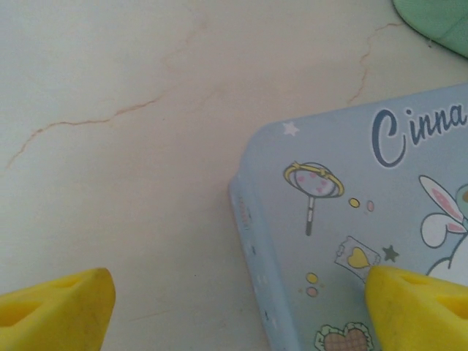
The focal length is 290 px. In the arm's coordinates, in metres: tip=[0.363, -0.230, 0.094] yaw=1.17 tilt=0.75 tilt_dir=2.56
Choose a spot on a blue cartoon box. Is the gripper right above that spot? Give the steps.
Blue cartoon box: at (365, 220)
Going straight down, the gripper lands at: (219, 269)
Gap right in the picture ≈ 0.043 m
Gap up in the picture ≈ 0.018 m
Picture right, in the arm's axes = (cos(yaw), sin(yaw)) = (cos(1.17), sin(1.17)) = (0.390, 0.921)
Picture up, in the arm's axes = (-sin(yaw), cos(yaw)) = (-0.921, 0.390)
Move = gap right · picture right + gap up · picture up = 0.043 · (0.390, 0.921) + 0.018 · (-0.921, 0.390) = (0.000, 0.047) m
New position = tip + move = (0.363, -0.230) + (0.000, 0.047) = (0.363, -0.183) m
Length of the move = √(0.000² + 0.047²) = 0.047 m
Lined up (within 0.02 m)? 0.047 ≥ 0.02, so no
